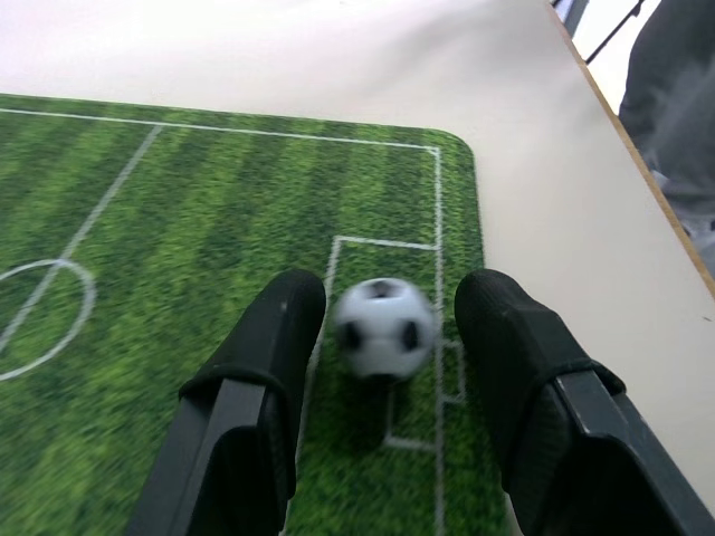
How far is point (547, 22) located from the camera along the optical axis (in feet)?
0.85

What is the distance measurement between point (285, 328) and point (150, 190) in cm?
10.0

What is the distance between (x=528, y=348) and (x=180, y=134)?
0.515ft

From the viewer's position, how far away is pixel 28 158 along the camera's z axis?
0.17 metres

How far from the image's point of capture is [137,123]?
0.18 metres

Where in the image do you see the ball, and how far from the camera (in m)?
(385, 327), 0.089 m

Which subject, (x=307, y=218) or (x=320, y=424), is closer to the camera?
(x=320, y=424)

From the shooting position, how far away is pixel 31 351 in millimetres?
111

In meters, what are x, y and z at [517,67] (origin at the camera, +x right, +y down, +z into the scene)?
(0.083, -0.105, 0.227)

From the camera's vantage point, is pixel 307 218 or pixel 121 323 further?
pixel 307 218

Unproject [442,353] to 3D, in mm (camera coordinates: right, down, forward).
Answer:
(21, 20, 108)

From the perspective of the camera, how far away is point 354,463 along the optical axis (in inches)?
3.54

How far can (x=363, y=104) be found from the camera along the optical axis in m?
0.20

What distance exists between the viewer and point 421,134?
17.9 centimetres

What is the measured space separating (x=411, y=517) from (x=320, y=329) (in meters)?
0.05

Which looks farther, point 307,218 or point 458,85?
point 458,85

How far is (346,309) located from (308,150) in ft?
0.31

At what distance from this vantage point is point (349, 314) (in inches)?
3.65
